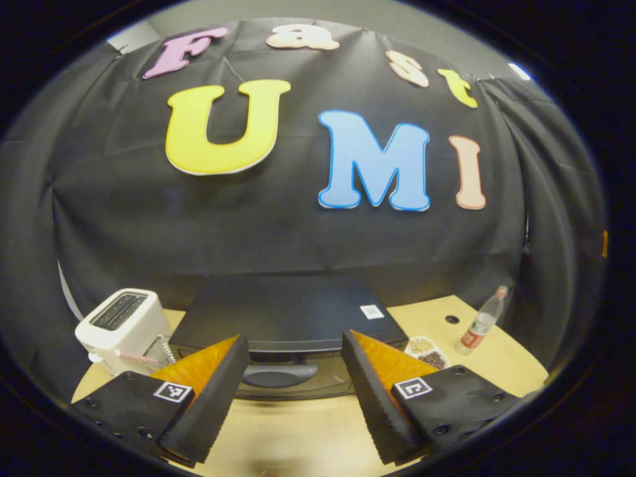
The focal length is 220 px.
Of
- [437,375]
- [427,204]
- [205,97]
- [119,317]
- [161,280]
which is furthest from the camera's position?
[427,204]

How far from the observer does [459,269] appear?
0.671 metres

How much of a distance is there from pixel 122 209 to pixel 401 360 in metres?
0.666

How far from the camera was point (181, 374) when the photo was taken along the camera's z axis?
2.80 inches

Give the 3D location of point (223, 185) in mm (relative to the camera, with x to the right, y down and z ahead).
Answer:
(-224, -146, 459)

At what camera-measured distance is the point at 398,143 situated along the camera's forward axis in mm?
526

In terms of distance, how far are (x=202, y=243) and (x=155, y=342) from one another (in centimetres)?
30.2

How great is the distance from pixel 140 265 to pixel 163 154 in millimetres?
360

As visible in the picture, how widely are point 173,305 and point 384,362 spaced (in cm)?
63.9

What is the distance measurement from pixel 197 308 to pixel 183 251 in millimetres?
254

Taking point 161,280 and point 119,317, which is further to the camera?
point 161,280

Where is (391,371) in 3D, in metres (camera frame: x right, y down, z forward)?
(0.042, 0.079, 0.086)

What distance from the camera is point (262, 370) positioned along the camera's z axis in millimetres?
209

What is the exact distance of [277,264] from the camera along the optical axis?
1.760 feet

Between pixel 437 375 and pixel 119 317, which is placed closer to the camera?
pixel 437 375

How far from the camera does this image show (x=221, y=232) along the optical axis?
48.5cm

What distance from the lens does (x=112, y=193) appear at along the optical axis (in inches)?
14.32

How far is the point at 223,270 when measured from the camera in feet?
1.672

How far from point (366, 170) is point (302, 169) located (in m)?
0.172

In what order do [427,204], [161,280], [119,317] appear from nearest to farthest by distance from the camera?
[119,317]
[161,280]
[427,204]

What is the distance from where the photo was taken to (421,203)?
1.885 feet

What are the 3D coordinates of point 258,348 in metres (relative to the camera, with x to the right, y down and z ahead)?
(-0.069, 0.154, 0.221)

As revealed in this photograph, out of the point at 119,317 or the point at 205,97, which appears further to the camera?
the point at 205,97
